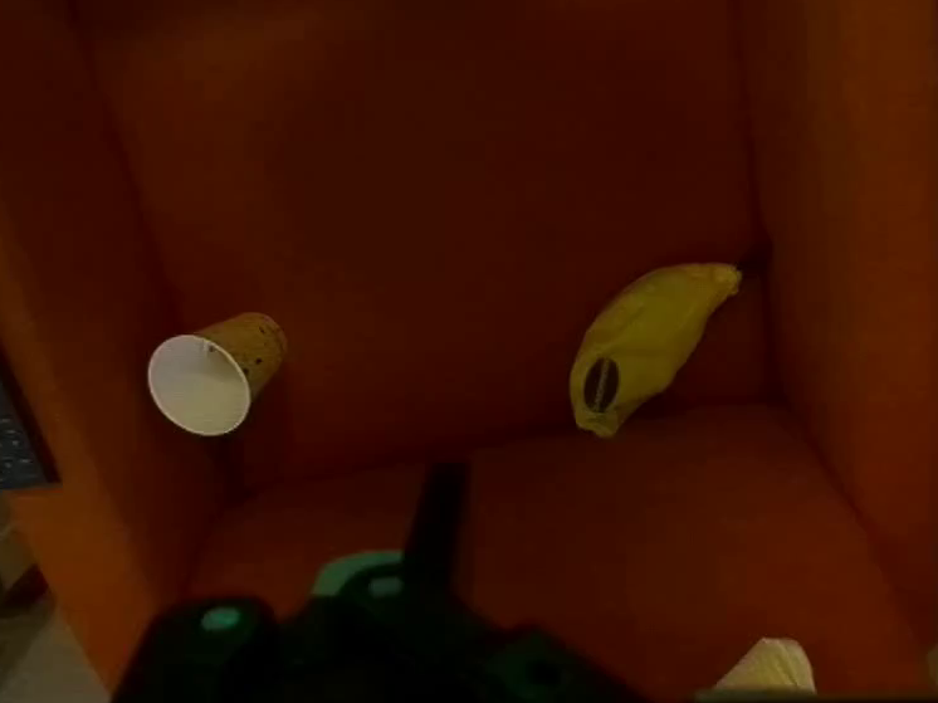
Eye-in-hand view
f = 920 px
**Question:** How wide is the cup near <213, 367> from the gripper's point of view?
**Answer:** About 11.3 cm

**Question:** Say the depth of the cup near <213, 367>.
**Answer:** About 77.7 cm

